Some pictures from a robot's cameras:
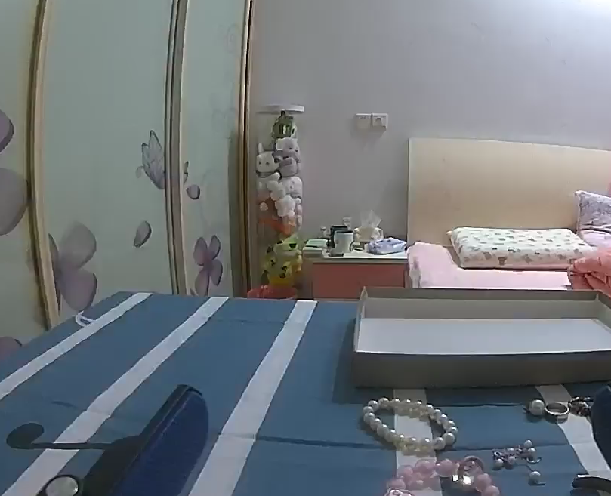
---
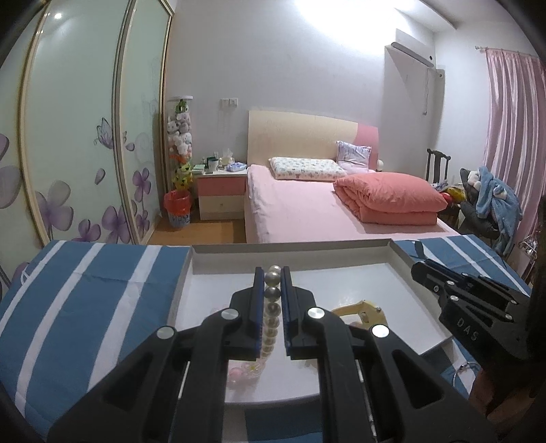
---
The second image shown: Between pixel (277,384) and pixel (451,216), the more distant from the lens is pixel (451,216).
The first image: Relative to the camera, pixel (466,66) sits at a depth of seven feet.
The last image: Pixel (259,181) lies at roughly five feet from the camera.
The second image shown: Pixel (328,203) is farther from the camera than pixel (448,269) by four feet.
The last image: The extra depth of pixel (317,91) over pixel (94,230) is three feet.
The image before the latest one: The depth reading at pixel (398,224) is eight feet.
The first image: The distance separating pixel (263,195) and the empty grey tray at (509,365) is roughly seven feet.
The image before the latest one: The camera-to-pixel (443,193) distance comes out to eight feet.
